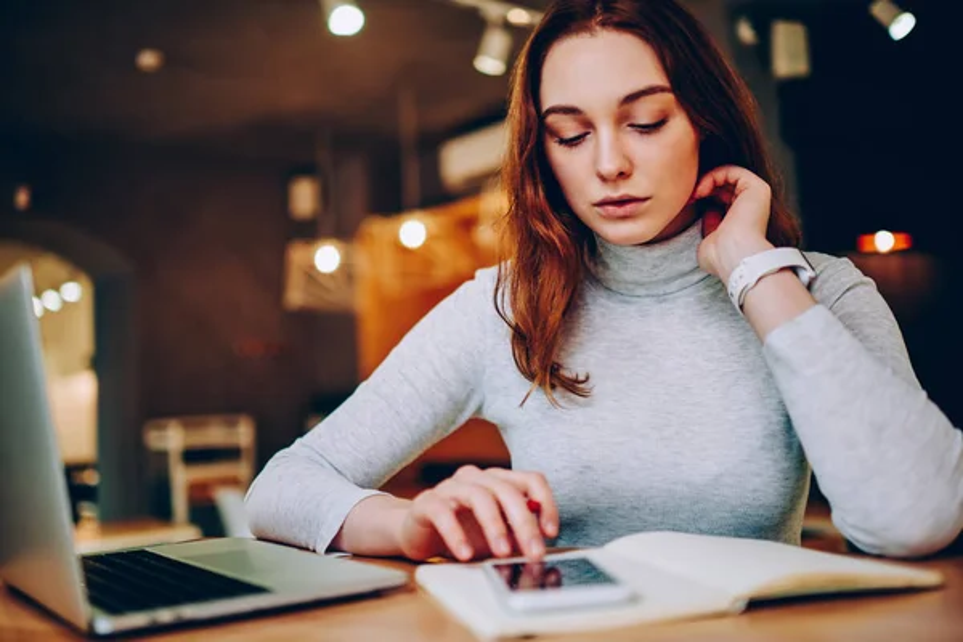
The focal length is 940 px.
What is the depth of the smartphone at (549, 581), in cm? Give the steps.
Edge pixels: (482, 564), (634, 595)
Physical size across the view ≈ 11.5 cm
Apparent size = √((634 − 482)² + (595 − 564)²) = 155 px
Depth = focal length × physical size / apparent size = 940 × 11.5 / 155 = 69.7 cm
